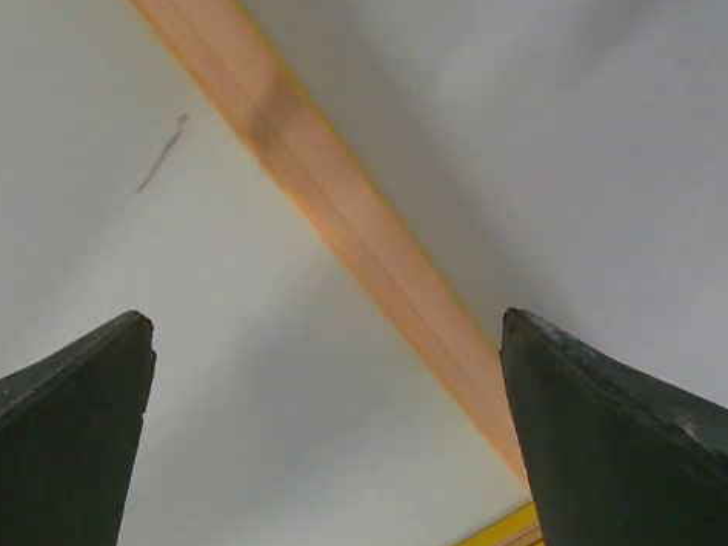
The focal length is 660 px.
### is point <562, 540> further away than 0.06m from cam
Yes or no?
Yes.

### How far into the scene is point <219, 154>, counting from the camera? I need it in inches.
I'd say 6.8in.

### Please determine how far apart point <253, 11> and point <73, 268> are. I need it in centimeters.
8.6cm

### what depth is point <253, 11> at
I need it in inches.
Roughly 6.2in.

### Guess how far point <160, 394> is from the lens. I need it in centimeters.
Close to 20.4cm.

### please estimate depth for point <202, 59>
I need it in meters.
It's 0.157m away.

